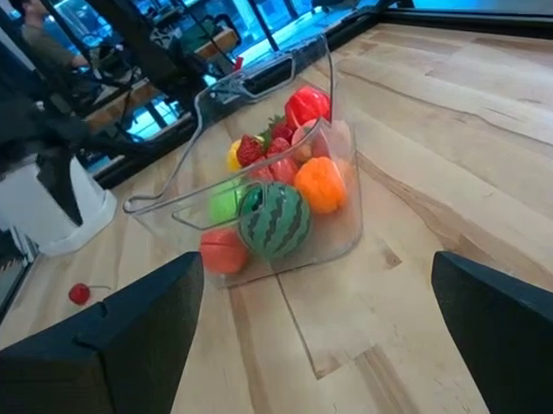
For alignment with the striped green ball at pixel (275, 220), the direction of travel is left.
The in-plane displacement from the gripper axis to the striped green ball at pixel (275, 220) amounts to 0.025 m left and 0.056 m down.
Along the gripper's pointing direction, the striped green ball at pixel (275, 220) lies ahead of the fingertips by 0.169 m.
